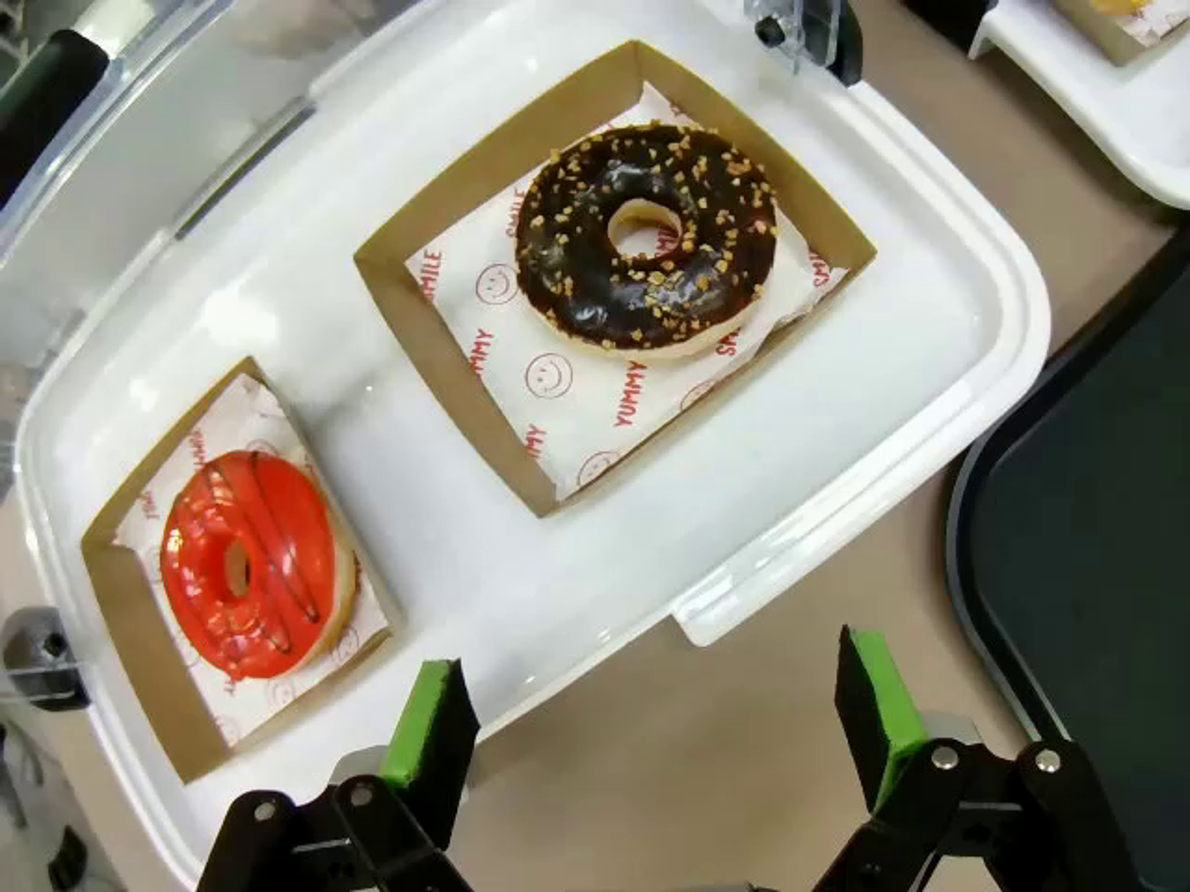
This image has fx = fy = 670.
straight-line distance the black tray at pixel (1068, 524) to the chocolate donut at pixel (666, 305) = 6.7 in
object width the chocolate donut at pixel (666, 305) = 3.5 in
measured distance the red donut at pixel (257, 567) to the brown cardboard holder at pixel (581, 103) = 8.7 in
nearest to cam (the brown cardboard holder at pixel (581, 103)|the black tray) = The black tray
